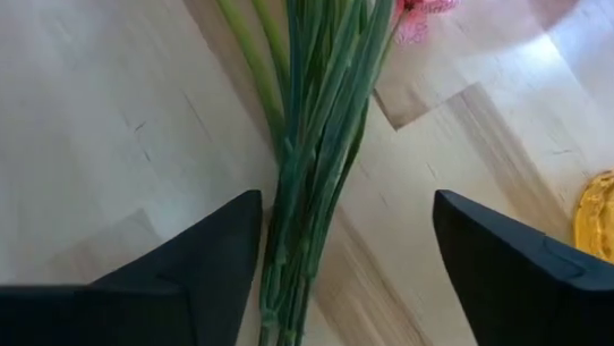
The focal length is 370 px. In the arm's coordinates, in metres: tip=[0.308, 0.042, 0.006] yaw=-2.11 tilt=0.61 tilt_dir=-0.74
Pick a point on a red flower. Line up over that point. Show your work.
Red flower: pixel (420, 1)
Spot straight below the gripper: (346, 212)
Gap right in the picture ~ 0.027 m
Gap up in the picture ~ 0.078 m
Picture right, in the arm's axes = (cos(yaw), sin(yaw)) = (cos(-2.11), sin(-2.11)) = (-0.513, -0.858)
Picture up, in the arm's axes = (-sin(yaw), cos(yaw)) = (0.858, -0.513)
Move = gap right * picture right + gap up * picture up = 0.027 * (-0.513, -0.858) + 0.078 * (0.858, -0.513) = (0.053, -0.063) m
New position = tip + move = (0.308, 0.042) + (0.053, -0.063) = (0.361, -0.021) m
Length of the move = sqrt(0.053**2 + (-0.063)**2) = 0.082 m
Lined up before the move (within 0.02 m)? 0.082 >= 0.02, so no
